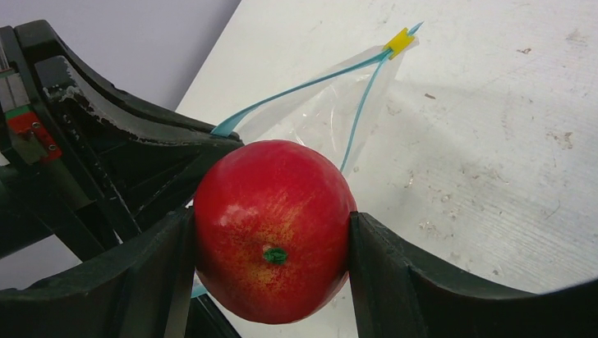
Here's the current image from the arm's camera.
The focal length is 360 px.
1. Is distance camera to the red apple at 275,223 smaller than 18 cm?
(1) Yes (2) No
1
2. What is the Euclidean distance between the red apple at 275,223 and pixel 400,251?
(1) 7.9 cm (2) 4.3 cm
2
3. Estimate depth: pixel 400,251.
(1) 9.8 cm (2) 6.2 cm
1
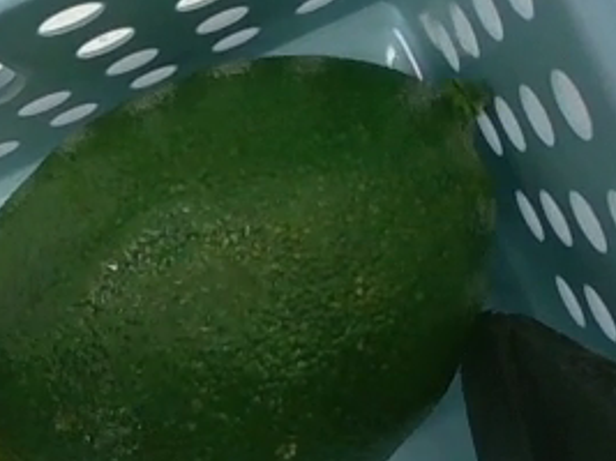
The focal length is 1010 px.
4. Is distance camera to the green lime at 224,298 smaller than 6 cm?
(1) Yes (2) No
2
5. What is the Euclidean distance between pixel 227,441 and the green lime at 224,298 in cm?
1.9 cm
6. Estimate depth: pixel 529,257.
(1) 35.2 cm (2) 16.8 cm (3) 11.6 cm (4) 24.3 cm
2
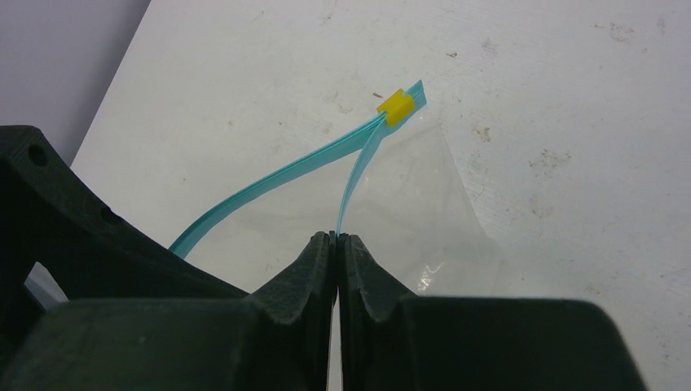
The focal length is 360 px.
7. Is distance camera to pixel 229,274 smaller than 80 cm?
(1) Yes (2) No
1
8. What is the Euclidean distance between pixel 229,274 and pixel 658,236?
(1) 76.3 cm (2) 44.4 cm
2
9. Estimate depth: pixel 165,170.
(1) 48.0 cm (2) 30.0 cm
1
